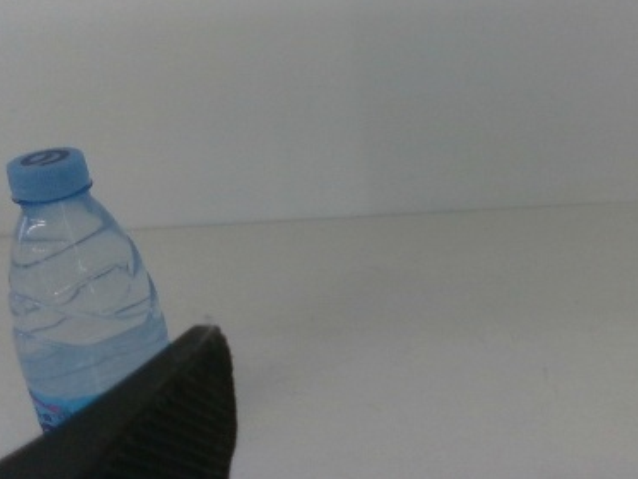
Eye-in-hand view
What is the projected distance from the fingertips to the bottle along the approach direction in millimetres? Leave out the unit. 196
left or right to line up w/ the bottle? left
